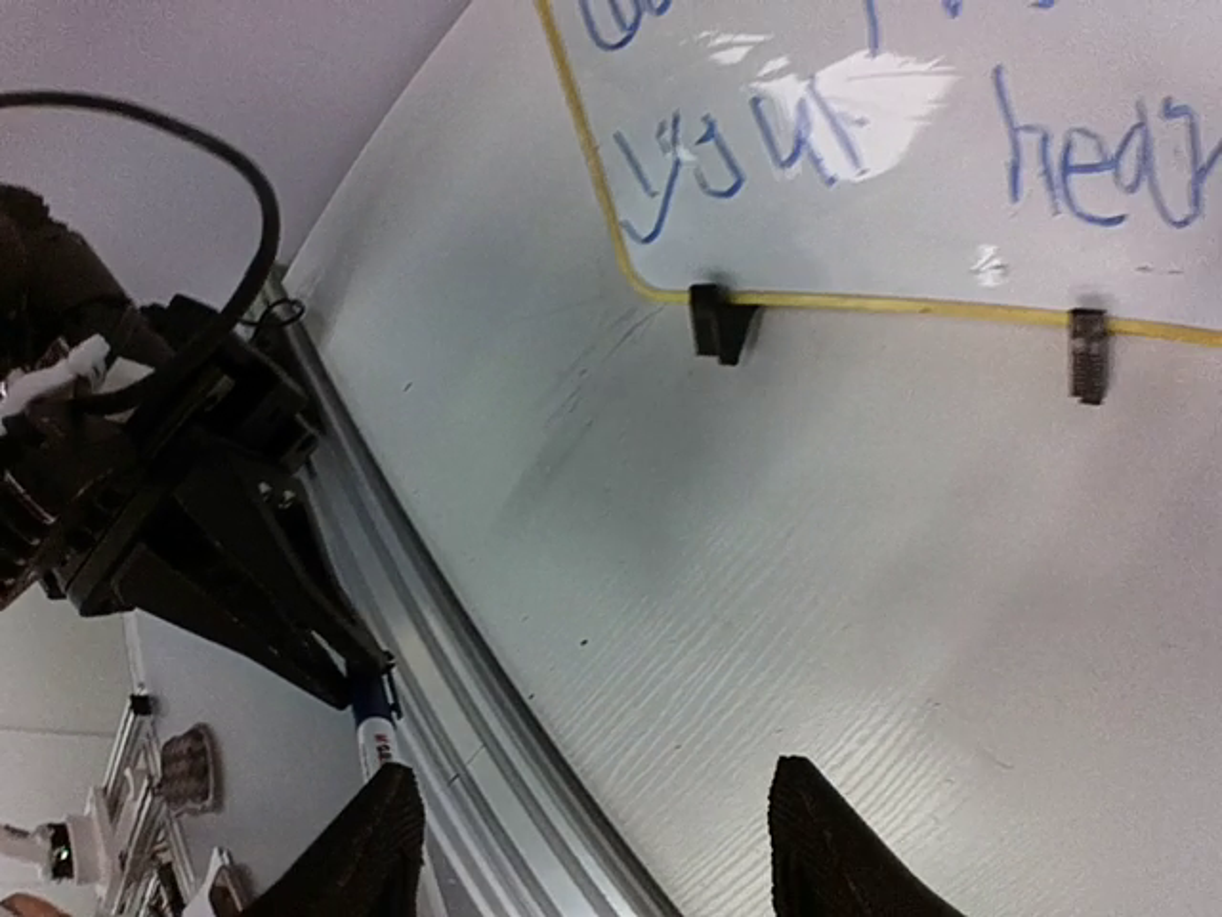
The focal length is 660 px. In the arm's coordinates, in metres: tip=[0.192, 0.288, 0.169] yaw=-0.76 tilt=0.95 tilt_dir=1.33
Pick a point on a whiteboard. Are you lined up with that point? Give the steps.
Whiteboard: pixel (965, 157)
Where the gripper would land if it went straight down: (856, 708)
Offset right in the image: about 0.080 m
Offset up in the image: about 0.168 m
Image right, in the arm's axes = (cos(yaw), sin(yaw)) = (cos(-0.76), sin(-0.76)) = (0.725, -0.689)
Image up, in the arm's axes = (-sin(yaw), cos(yaw)) = (0.689, 0.725)
Move = offset right * image right + offset up * image up = 0.080 * (0.725, -0.689) + 0.168 * (0.689, 0.725) = (0.174, 0.067) m
Goal = tip + move = (0.192, 0.288) + (0.174, 0.067) = (0.366, 0.355) m
Length of the move = sqrt(0.174^2 + 0.067^2) = 0.186 m
Lined up (within 0.02 m)? 0.186 >= 0.02, so no
